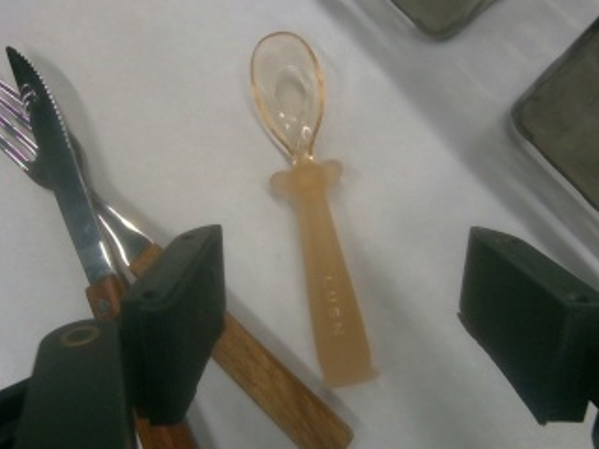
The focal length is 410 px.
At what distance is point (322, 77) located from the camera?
167 millimetres

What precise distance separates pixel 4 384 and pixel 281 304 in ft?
0.358

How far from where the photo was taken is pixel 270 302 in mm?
154

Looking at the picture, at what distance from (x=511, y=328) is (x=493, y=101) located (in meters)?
0.113

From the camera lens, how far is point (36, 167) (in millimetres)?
166

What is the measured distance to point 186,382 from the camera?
7.3cm

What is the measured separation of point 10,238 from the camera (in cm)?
16.4

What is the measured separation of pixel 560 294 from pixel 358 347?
79 mm

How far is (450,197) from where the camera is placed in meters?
0.156

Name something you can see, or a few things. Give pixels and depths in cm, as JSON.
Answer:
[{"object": "spoon", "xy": [313, 216], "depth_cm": 14.9}, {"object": "crossed knife", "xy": [58, 176], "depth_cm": 15.7}]

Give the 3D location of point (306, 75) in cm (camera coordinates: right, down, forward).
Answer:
(0.3, -6.1, 16.8)

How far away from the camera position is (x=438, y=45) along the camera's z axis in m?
0.166

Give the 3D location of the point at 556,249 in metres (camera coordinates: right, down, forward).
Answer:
(0.096, 0.009, 0.150)

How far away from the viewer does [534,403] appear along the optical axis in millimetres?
73

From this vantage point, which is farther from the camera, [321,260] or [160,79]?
[160,79]

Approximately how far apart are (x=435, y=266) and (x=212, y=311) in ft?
0.309

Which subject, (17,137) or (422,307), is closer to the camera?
(422,307)
